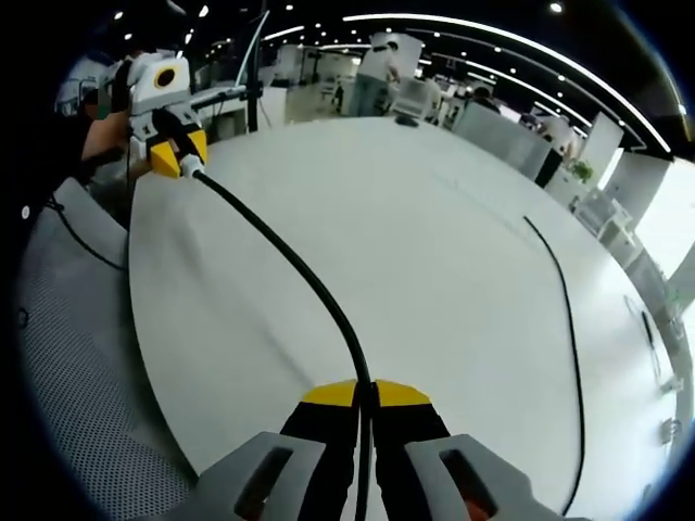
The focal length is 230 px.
Verify: the surface at (231, 439) has smaller depth from the camera than the surface at (310, 77). Return a boolean.
true
Which one is closer up, the surface at (460, 410) or the surface at (164, 238)?
the surface at (460, 410)
Depth estimate for the surface at (494, 220), please.
389 mm
What's the distance to the surface at (455, 326) from the camera position?
220 mm
